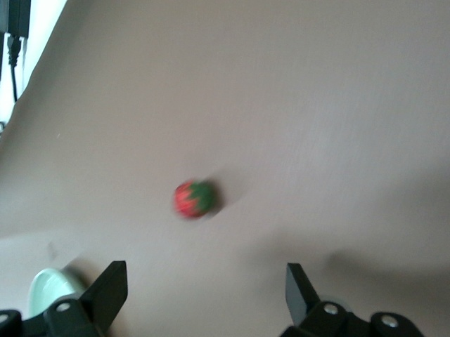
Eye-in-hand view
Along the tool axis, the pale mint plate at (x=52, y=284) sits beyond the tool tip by 263 mm.
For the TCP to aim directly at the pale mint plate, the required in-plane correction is 272 mm to the left and 160 mm down.
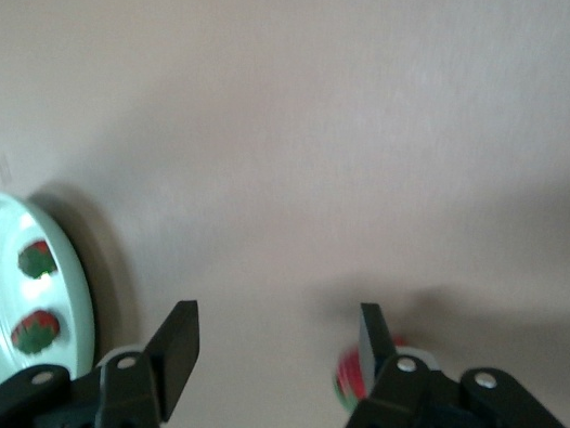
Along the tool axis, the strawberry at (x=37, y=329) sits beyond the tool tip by 187 mm.
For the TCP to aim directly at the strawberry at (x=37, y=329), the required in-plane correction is 222 mm to the left and 101 mm down.
